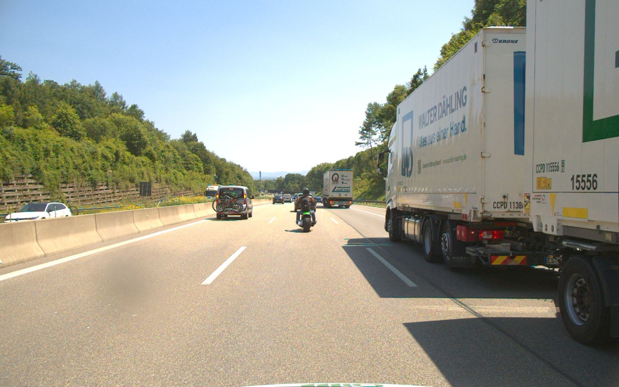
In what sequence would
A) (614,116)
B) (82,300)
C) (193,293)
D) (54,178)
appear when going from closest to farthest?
(614,116) → (82,300) → (193,293) → (54,178)

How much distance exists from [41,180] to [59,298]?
58090mm

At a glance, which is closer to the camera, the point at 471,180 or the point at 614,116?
the point at 614,116

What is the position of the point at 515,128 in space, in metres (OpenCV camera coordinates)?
(2.92, -0.85, 7.56)

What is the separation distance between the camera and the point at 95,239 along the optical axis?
14855 mm

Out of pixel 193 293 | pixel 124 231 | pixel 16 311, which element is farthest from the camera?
pixel 124 231

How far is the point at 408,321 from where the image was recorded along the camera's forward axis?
6.34 m

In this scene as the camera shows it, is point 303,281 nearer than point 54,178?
Yes

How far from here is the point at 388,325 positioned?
603cm

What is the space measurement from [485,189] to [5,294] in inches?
294

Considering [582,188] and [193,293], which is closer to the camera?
[582,188]

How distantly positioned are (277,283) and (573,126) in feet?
16.8

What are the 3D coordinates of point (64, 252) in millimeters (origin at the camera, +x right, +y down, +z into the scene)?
(-6133, 1438, 12766)

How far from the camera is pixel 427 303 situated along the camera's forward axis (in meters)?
7.30

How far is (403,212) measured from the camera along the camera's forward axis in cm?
1559

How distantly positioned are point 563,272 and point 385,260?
17.9ft

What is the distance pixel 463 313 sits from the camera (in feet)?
21.9

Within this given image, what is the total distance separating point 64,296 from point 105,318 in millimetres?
1632

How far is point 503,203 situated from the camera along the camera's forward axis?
24.7 ft

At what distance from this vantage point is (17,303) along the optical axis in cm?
705

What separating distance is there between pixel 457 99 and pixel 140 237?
1209 cm

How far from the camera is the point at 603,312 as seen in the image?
5.08m

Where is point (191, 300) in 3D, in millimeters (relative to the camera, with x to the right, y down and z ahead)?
(-1769, 1511, 7488)
